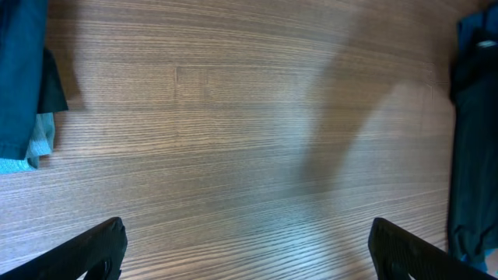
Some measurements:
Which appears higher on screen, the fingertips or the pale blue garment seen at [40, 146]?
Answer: the pale blue garment seen at [40, 146]
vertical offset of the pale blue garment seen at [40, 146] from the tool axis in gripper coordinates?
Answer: down 3.4 centimetres
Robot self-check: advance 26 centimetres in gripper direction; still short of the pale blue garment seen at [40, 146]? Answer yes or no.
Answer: no
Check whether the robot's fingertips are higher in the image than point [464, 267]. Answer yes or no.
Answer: yes
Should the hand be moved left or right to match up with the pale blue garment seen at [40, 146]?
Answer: left
